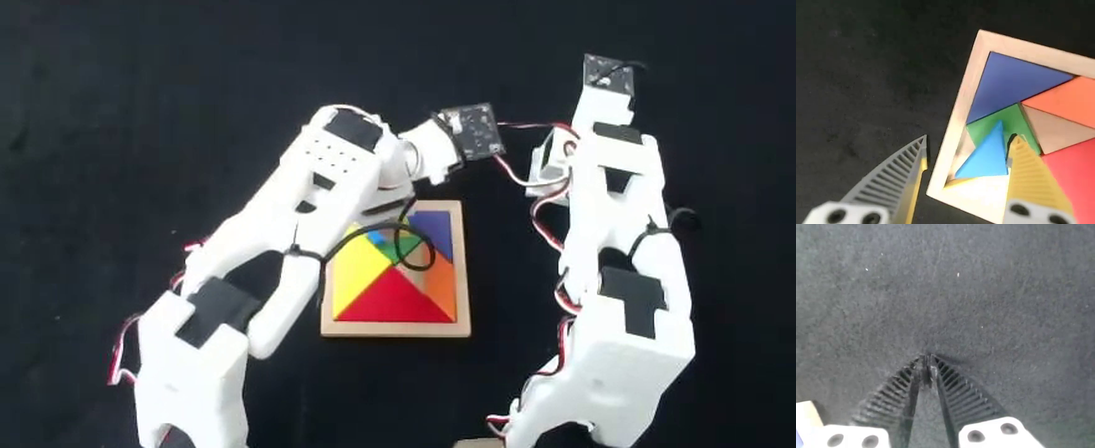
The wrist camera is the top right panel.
<question>What's the depth to the small light blue triangle located at x=985, y=154? In centimeters, please. Number only.</question>
<answer>12.4</answer>
<question>What's the distance between pixel x=938, y=136 and the small light blue triangle located at x=985, y=154? In centimeters, please. Number only.</question>
<answer>3.9</answer>
<question>How far is pixel x=938, y=136 from where the picture was taken? In centimeters, please. Number only.</question>
<answer>14.9</answer>
<question>I'd like the distance from the camera to pixel x=884, y=189. In centimeters, please. Number only.</question>
<answer>8.6</answer>
<question>Estimate the distance between the camera and pixel x=838, y=23. In centimeters, please. Number only.</question>
<answer>14.6</answer>
<question>Answer this for the image: pixel x=1032, y=62 closer to the camera than pixel x=954, y=107? Return a boolean.</question>
<answer>true</answer>
